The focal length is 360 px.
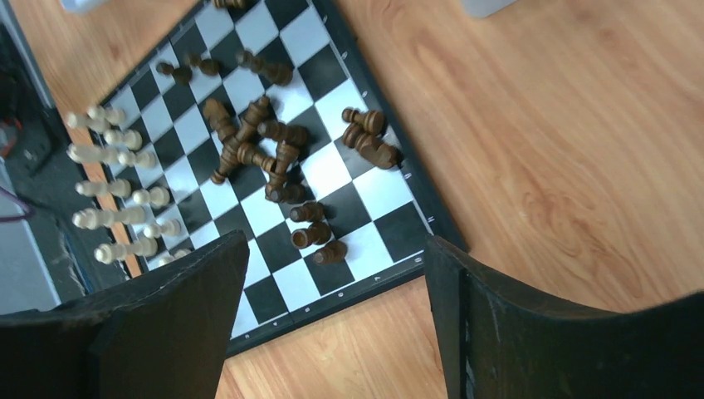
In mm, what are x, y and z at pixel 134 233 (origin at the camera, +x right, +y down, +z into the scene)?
(-207, 35, 343)

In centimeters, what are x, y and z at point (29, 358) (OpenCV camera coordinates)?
(-4.6, 2.3, 5.1)

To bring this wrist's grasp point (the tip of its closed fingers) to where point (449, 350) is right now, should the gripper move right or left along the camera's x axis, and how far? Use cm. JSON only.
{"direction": "right", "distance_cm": 3.7}

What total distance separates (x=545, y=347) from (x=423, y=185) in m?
0.178

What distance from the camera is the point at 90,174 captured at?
39.3 cm

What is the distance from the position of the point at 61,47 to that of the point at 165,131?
0.214 metres

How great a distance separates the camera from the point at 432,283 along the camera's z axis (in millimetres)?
132

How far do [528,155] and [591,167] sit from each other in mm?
34

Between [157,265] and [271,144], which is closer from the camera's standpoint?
[271,144]

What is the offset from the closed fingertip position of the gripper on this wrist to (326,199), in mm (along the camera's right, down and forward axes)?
(-10, -16, 109)

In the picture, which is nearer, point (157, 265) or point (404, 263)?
point (404, 263)

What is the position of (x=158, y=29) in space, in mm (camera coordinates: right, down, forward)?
(-183, -162, 341)

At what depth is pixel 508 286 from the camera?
0.087 metres

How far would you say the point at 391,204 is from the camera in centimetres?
23.9

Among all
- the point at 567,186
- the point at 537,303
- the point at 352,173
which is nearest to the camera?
the point at 537,303

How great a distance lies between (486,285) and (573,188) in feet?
0.531

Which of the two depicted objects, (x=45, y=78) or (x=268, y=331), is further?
(x=45, y=78)

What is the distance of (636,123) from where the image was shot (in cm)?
19.8

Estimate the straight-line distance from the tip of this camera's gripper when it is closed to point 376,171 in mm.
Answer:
103

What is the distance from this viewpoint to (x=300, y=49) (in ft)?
0.860

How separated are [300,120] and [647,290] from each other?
0.241m

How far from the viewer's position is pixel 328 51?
253 mm

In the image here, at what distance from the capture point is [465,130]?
0.234 m

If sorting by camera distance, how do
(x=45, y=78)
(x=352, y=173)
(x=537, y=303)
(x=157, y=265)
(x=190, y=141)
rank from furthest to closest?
(x=45, y=78) → (x=157, y=265) → (x=190, y=141) → (x=352, y=173) → (x=537, y=303)

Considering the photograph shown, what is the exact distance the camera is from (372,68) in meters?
0.258

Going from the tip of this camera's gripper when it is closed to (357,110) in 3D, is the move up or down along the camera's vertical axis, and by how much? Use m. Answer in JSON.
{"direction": "up", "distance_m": 0.076}

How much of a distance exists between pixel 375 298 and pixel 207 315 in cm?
17.4
